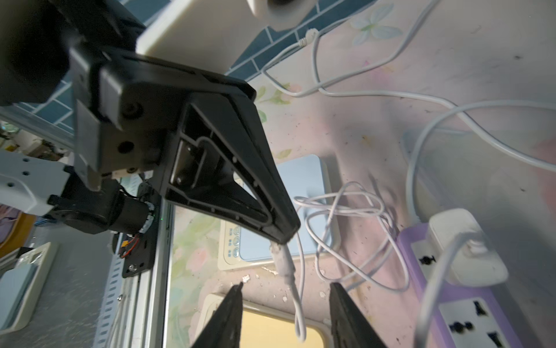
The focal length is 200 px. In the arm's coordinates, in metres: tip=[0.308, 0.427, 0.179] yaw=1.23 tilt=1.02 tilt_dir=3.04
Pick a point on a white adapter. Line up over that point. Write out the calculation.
White adapter: at (477, 268)
Where the gripper would land: (332, 296)
Error right in the picture ≈ 0.112 m
Error up in the picture ≈ 0.015 m
Picture right, in the arm's axes = (cos(yaw), sin(yaw)) = (cos(1.23), sin(1.23)) = (0.334, 0.942)
Picture up, in the arm's axes = (-sin(yaw), cos(yaw)) = (-0.942, 0.334)
Move = error right × picture right + error up × picture up = 0.112 × (0.334, 0.942) + 0.015 × (-0.942, 0.334) = (0.023, 0.111) m
New position = tip + move = (0.308, 0.427) + (0.023, 0.111) = (0.331, 0.538) m
Distance to move = √(0.023² + 0.111²) = 0.113 m
Lined up to begin with (within 0.02 m)? 0.113 ≥ 0.02, so no
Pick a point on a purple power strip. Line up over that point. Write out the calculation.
Purple power strip: at (412, 235)
Where the gripper would land: (332, 296)
Error right in the picture ≈ 0.093 m
Error up in the picture ≈ 0.054 m
Picture right, in the arm's axes = (cos(yaw), sin(yaw)) = (cos(1.23), sin(1.23)) = (0.334, 0.942)
Picture up, in the arm's axes = (-sin(yaw), cos(yaw)) = (-0.942, 0.334)
Move = error right × picture right + error up × picture up = 0.093 × (0.334, 0.942) + 0.054 × (-0.942, 0.334) = (-0.020, 0.106) m
New position = tip + move = (0.308, 0.427) + (-0.020, 0.106) = (0.288, 0.533) m
Distance to move = √((-0.020)² + 0.106²) = 0.108 m
Lined up to begin with (within 0.02 m)? 0.108 ≥ 0.02, so no
